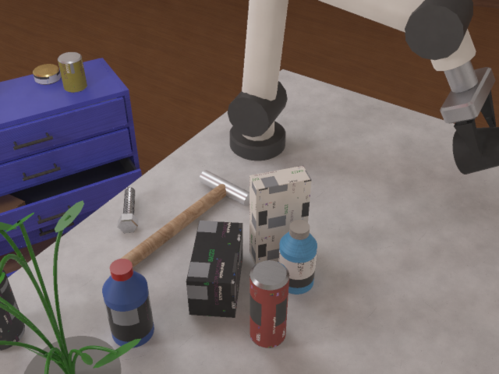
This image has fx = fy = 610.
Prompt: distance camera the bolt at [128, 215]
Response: About 106.0 cm

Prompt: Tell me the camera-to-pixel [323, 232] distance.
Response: About 107.3 cm

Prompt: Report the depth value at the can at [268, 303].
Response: About 81.7 cm

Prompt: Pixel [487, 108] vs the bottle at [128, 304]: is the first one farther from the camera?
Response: Yes

